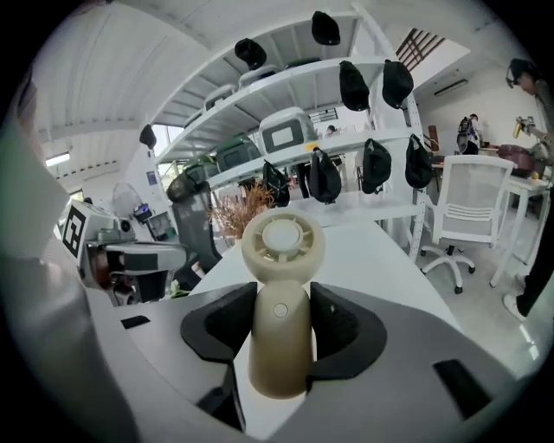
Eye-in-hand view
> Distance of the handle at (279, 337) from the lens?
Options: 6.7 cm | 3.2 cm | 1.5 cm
6.7 cm
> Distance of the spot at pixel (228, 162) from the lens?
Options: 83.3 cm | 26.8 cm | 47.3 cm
83.3 cm
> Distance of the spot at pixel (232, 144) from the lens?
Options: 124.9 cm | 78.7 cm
78.7 cm
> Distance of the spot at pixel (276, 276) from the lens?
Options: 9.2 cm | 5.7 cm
9.2 cm
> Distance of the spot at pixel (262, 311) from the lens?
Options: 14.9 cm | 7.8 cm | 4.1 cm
7.8 cm
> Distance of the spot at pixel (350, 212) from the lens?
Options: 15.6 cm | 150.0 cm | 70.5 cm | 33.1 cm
70.5 cm
